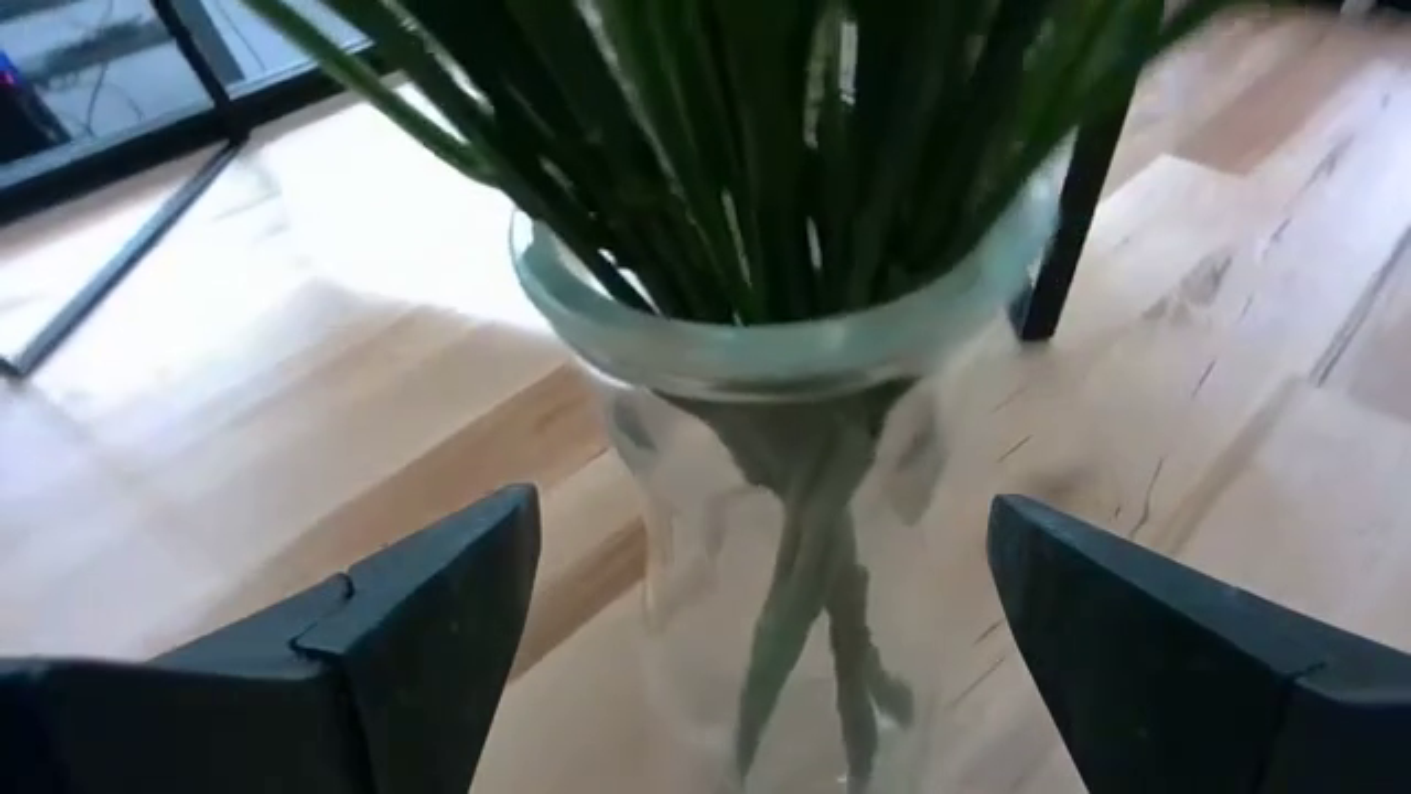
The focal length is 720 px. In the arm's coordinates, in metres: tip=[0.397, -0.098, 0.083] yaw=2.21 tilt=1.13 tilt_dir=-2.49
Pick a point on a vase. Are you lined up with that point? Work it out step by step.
Vase: pixel (796, 704)
Going straight down, the gripper lands at: (770, 726)
Offset right in the picture ≈ 0.006 m
Offset up in the picture ≈ 0.005 m
Picture right, in the arm's axes = (cos(yaw), sin(yaw)) = (cos(2.21), sin(2.21)) = (-0.597, 0.803)
Picture up, in the arm's axes = (-sin(yaw), cos(yaw)) = (-0.803, -0.597)
Move = offset right × picture right + offset up × picture up = 0.006 × (-0.597, 0.803) + 0.005 × (-0.803, -0.597) = (-0.008, 0.002) m
Goal = tip + move = (0.397, -0.098) + (-0.008, 0.002) = (0.389, -0.096) m
Distance to move = √((-0.008)² + 0.002²) = 0.008 m
Lined up (within 0.02 m)? 0.008 < 0.02, so yes
